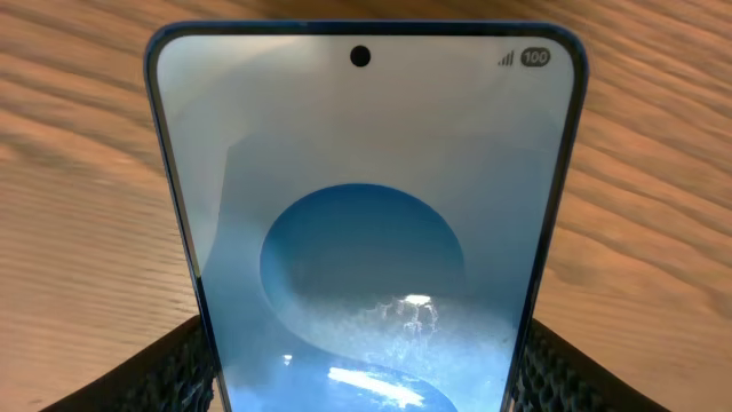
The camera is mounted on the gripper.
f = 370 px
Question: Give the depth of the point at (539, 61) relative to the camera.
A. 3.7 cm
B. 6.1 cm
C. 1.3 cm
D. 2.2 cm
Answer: B

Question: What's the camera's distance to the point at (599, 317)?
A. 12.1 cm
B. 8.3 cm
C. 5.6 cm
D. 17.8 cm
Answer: D

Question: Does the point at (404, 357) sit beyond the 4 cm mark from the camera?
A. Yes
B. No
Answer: A

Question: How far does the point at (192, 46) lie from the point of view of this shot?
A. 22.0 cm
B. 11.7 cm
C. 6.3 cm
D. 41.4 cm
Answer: C

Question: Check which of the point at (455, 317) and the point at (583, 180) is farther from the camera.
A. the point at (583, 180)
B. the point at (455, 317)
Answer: A

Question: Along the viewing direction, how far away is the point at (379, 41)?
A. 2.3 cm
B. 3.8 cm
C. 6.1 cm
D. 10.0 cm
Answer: C

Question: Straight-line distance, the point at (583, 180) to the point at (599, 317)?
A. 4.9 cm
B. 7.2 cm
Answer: B

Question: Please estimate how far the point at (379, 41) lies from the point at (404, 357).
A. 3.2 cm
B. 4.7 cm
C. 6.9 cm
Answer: C

